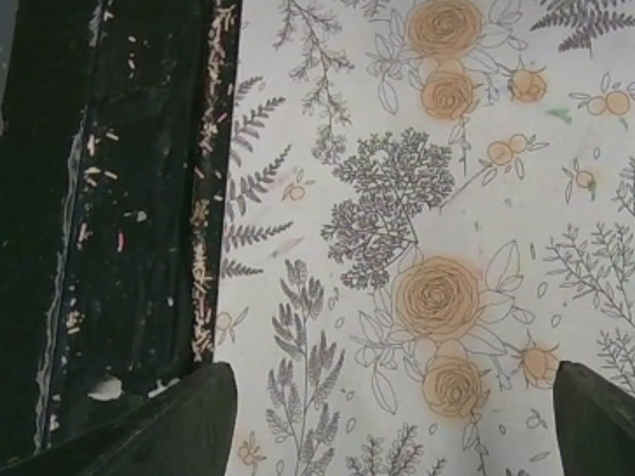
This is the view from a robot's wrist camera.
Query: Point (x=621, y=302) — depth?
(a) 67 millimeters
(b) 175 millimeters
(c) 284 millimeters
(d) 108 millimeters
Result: c
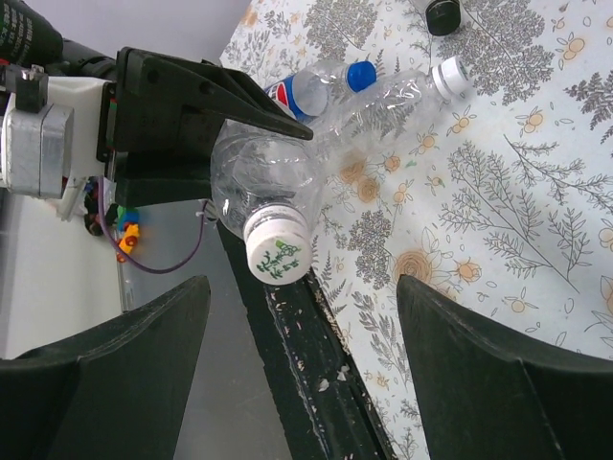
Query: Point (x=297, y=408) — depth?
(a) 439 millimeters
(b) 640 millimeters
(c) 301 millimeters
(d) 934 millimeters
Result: a
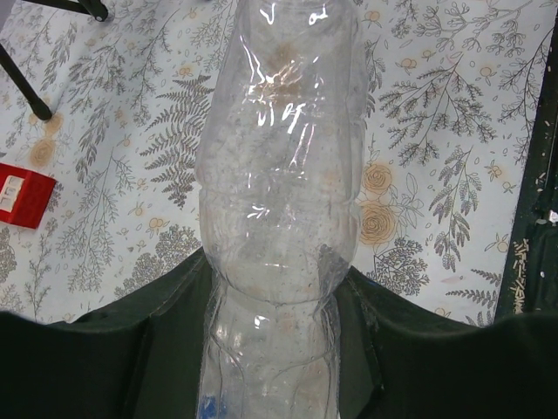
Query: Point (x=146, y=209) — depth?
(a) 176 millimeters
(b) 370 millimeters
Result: b
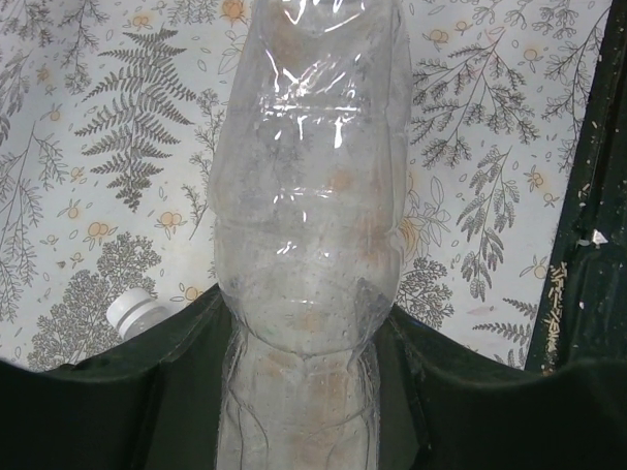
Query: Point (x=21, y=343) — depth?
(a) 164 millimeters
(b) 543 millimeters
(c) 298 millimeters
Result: c
